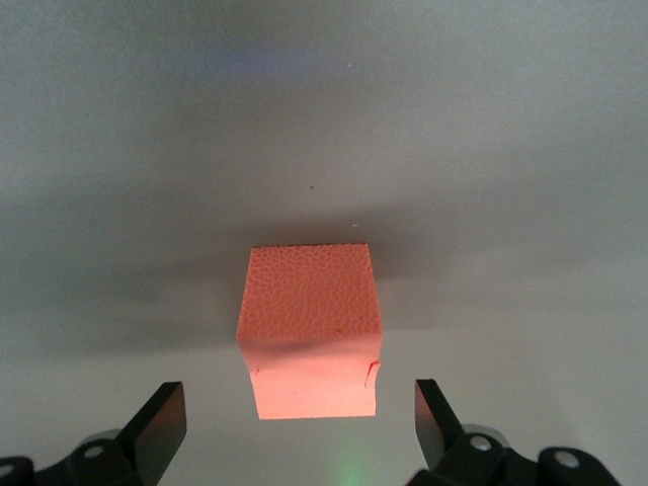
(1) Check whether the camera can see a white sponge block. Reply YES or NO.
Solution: NO
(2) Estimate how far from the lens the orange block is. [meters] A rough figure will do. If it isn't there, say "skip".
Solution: 0.17 m
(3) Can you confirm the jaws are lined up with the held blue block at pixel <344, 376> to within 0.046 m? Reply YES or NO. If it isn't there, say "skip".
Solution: skip
